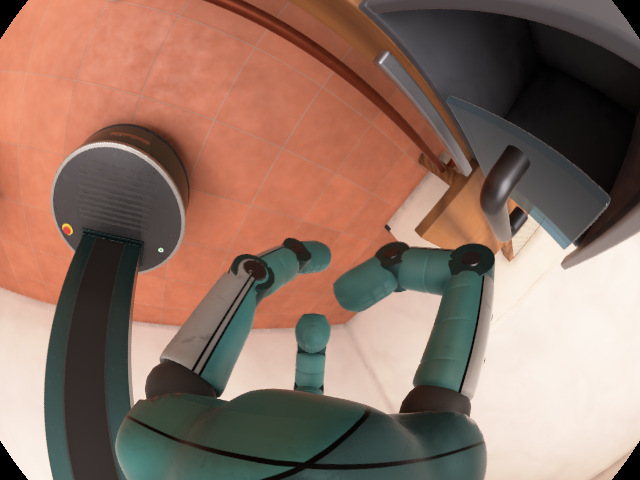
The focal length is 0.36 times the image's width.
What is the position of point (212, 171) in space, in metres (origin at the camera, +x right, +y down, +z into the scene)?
(-0.429, -0.273, 0.812)

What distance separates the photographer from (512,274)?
2.718ft

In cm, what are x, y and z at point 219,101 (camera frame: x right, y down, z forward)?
(-35.1, -48.4, 64.0)

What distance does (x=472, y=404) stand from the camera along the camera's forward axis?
1.253 m

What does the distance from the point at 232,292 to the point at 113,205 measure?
73.7 cm

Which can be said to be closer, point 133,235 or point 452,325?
point 452,325

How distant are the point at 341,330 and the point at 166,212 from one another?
224.1cm

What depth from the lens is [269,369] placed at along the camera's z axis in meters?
1.577

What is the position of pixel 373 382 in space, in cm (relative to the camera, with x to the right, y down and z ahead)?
(55.9, 148.8, 201.3)

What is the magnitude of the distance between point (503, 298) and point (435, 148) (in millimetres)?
932

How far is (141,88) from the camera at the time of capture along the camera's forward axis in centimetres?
47.2

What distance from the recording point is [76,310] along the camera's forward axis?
1.043 feet

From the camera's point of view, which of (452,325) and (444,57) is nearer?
(452,325)

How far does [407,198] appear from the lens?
1400 millimetres

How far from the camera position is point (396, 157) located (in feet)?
3.699

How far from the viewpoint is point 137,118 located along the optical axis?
20.98 inches

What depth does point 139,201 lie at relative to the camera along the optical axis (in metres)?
0.524

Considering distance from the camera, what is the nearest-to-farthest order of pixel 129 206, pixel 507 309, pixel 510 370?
pixel 129 206 → pixel 507 309 → pixel 510 370

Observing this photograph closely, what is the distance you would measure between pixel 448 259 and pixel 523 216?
141 millimetres

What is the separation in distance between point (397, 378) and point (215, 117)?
2447 millimetres

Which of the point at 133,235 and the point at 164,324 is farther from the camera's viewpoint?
the point at 164,324

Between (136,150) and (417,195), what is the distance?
143.6 cm

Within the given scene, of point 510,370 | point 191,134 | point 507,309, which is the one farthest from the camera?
point 510,370
